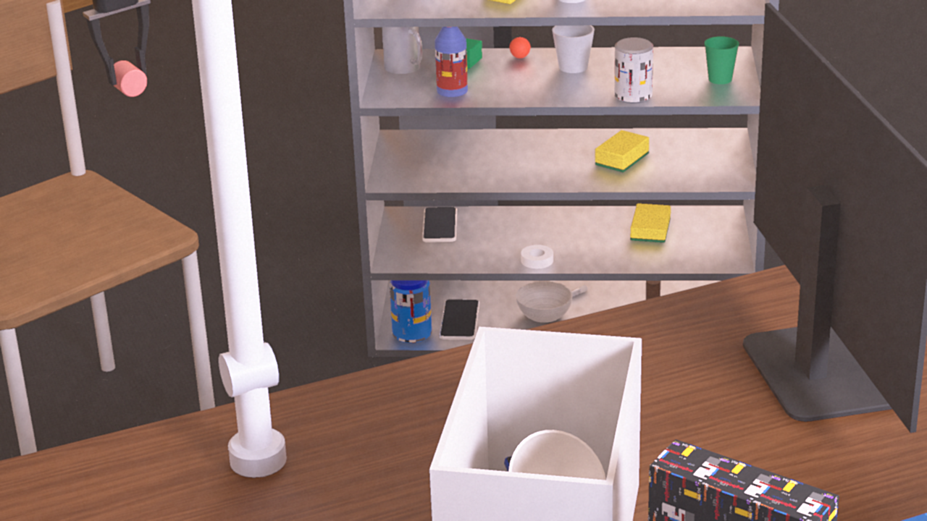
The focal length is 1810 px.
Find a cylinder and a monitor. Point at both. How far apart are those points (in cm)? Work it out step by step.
Cylinder: pixel (129, 79), depth: about 253.9 cm
Monitor: pixel (839, 239), depth: about 237.6 cm
Gap in the image plane: about 98.9 cm
Depth gap = 253.9 - 237.6 = 16.3 cm
Distance = sqrt(gap in the image plane^2 + depth gap^2) = sqrt(98.9^2 + 16.3^2) = 100.2 cm
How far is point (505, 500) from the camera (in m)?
1.973
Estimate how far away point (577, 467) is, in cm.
216.7
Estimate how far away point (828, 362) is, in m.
2.517
